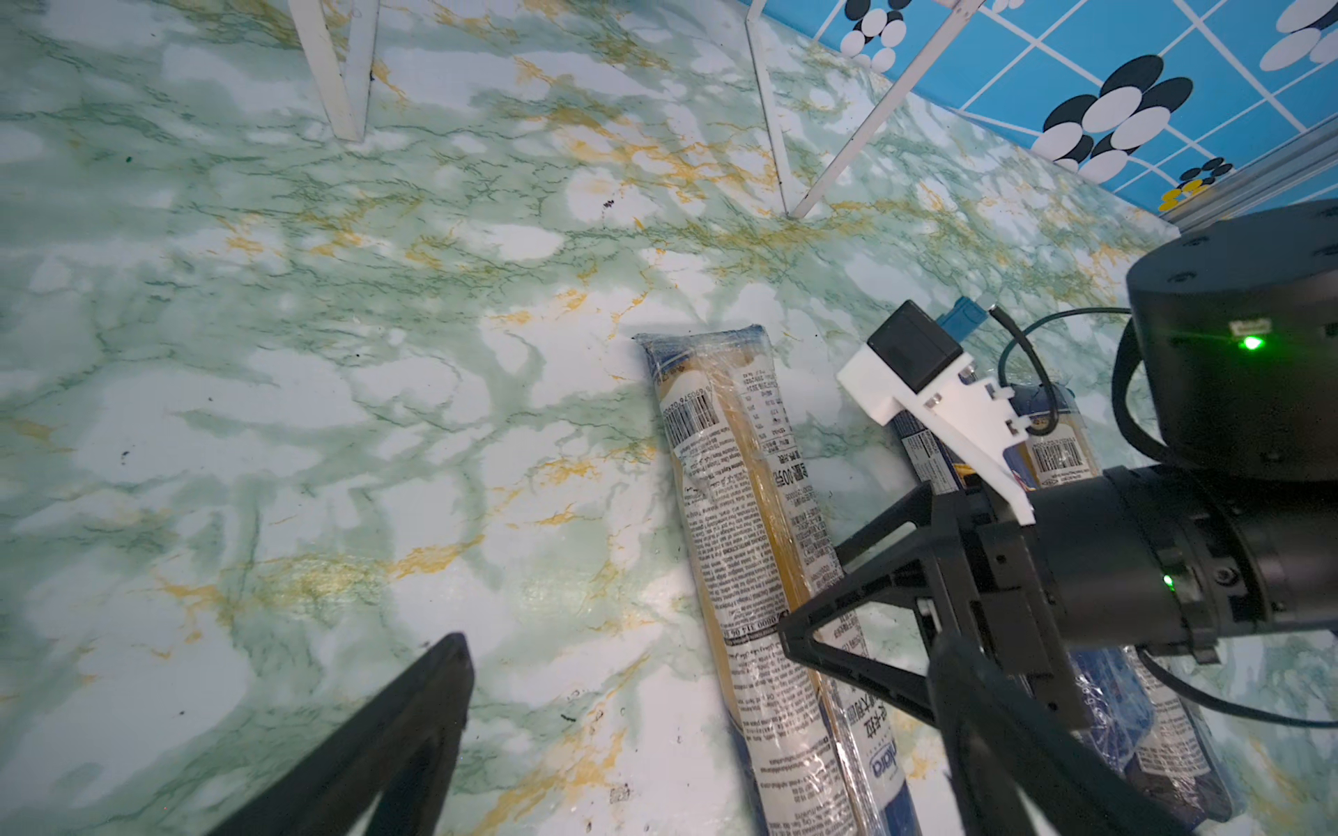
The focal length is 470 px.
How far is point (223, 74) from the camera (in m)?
0.236
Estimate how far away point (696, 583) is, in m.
0.237
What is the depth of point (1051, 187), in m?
0.549
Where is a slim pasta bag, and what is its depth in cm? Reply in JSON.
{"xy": [815, 729], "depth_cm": 21.0}
